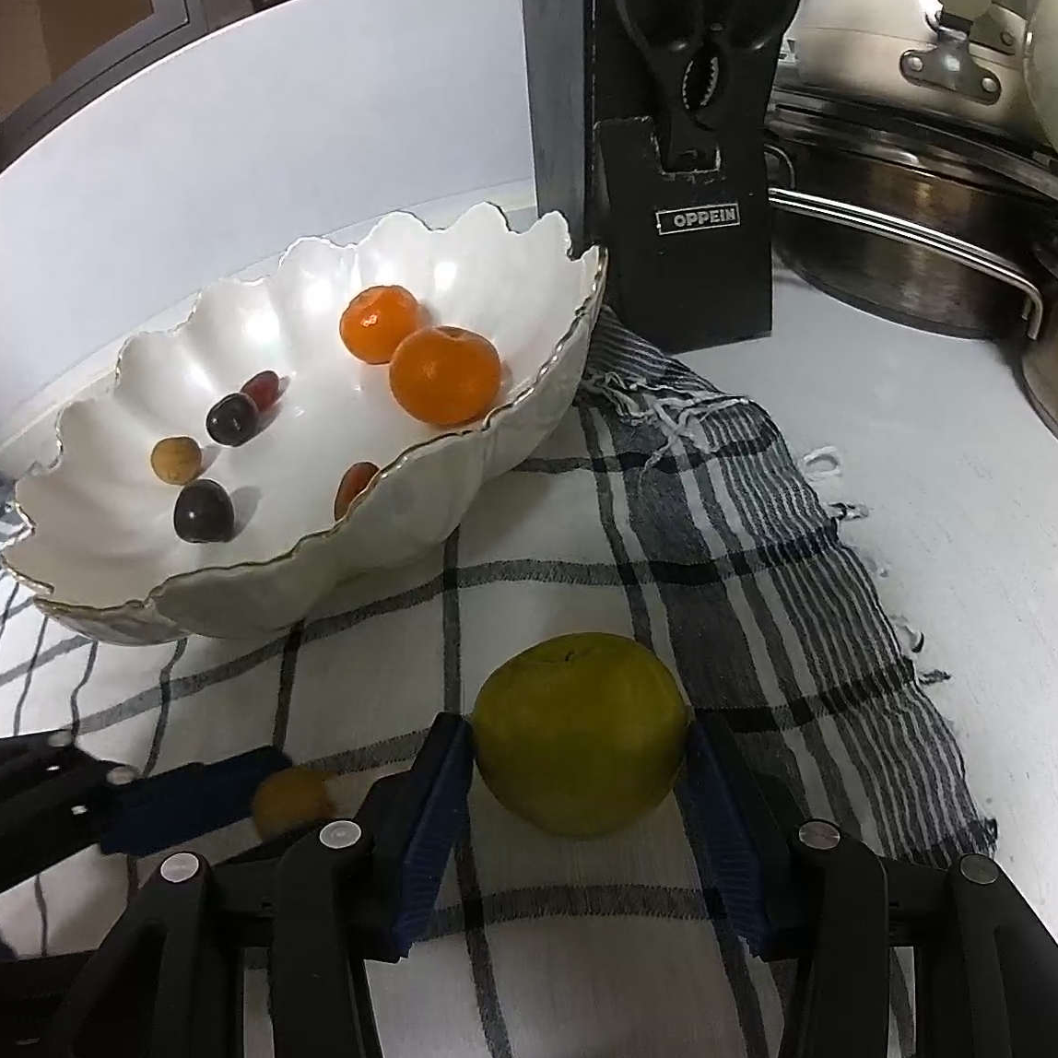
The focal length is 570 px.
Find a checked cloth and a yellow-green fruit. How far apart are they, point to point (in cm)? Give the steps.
Checked cloth: at (580, 989), depth: about 10.7 cm
Yellow-green fruit: at (580, 722), depth: about 10.6 cm
Difference in the image plane: about 6.9 cm
Depth difference = 10.7 - 10.6 = 0.1 cm
Distance = sqrt(difference in the image plane^2 + depth difference^2) = sqrt(6.9^2 + 0.1^2) = 6.9 cm
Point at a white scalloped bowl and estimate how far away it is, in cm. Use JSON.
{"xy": [103, 560], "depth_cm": 17.9}
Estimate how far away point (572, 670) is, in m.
0.113
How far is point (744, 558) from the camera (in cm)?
17.9
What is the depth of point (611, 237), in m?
0.218
